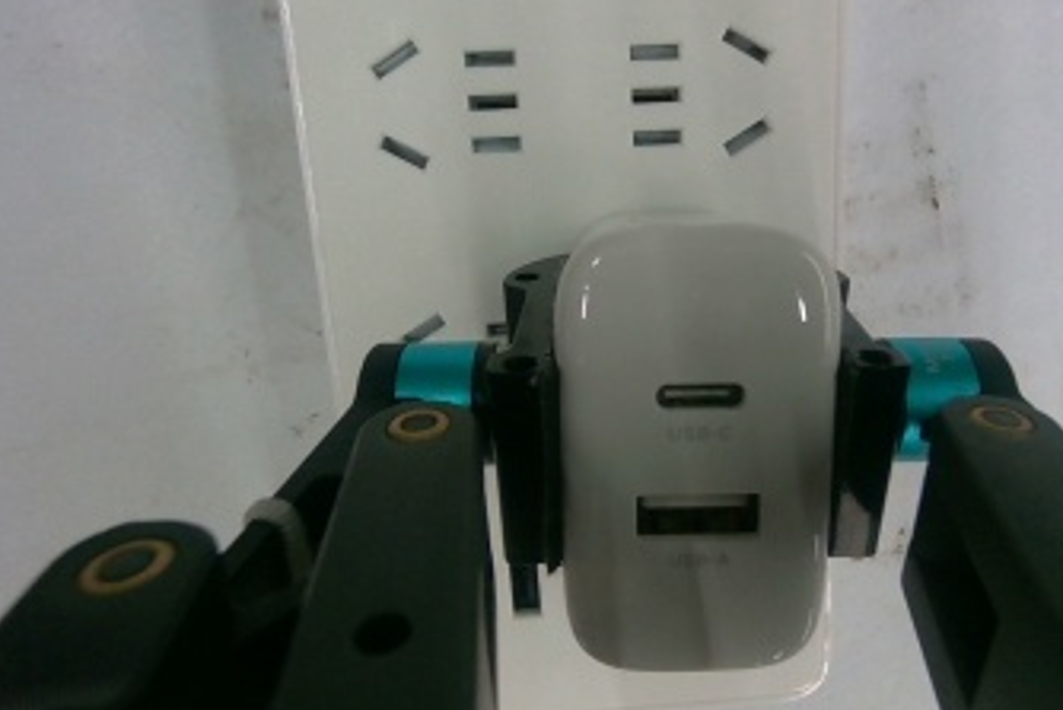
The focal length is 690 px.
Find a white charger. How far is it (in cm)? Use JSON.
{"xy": [695, 313], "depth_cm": 8.2}
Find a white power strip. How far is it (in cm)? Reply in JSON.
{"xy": [526, 103], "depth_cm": 10.7}
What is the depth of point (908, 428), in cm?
8.2
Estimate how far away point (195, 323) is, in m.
0.140
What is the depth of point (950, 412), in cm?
7.4
